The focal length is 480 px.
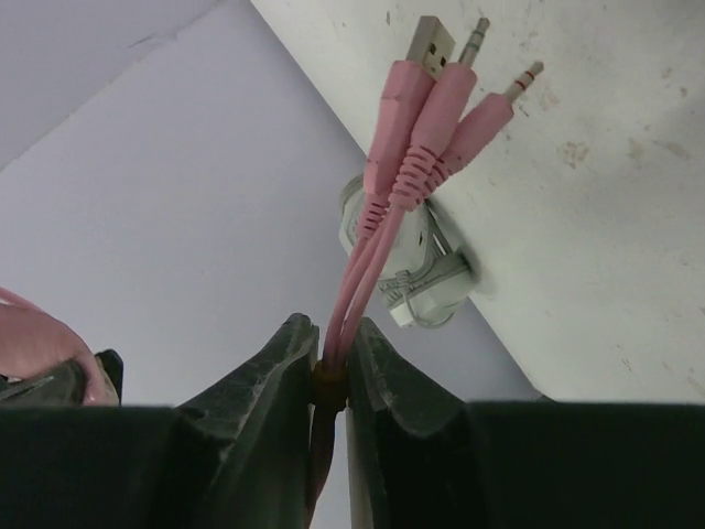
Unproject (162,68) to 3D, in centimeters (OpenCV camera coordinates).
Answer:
(-28.9, -29.7, 71.4)

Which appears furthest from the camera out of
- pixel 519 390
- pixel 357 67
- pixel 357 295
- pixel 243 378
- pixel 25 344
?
pixel 519 390

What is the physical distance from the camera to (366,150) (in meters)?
0.639

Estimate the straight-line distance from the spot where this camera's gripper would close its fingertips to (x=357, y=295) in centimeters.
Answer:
3.0

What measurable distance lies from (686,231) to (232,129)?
64.9 centimetres

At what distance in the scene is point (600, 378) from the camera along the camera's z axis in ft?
1.099

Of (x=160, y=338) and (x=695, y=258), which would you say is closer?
(x=695, y=258)

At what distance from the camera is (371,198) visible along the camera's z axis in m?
0.124

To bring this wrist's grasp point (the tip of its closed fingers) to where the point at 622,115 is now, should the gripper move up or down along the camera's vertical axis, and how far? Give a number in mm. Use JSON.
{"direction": "up", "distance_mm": 64}

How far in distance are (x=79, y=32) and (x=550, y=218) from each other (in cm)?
64.4

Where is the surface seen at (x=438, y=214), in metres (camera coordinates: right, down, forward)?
(0.086, -0.050, 0.480)

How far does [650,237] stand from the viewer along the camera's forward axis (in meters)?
0.175

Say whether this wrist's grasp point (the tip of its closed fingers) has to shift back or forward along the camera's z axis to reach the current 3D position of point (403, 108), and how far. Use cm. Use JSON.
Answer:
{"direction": "back", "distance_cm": 3.0}

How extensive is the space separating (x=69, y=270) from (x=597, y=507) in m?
0.809

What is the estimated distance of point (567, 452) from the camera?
0.032 metres

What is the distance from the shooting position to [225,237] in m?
0.699

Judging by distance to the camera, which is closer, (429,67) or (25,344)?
(429,67)

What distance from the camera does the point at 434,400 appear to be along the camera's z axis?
79mm

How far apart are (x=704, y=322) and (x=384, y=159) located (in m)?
0.142

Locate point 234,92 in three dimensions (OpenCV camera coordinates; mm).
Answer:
(-177, -258, 708)

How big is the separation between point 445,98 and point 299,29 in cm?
46.0

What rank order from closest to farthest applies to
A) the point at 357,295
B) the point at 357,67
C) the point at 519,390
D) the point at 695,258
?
1. the point at 357,295
2. the point at 695,258
3. the point at 357,67
4. the point at 519,390

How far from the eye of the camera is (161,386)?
0.694m

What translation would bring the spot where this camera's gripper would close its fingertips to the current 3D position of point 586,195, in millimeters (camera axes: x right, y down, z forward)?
(103, -46, 48)

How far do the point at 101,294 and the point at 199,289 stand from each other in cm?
15.2

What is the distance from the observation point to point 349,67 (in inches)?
16.60

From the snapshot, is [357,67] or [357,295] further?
[357,67]
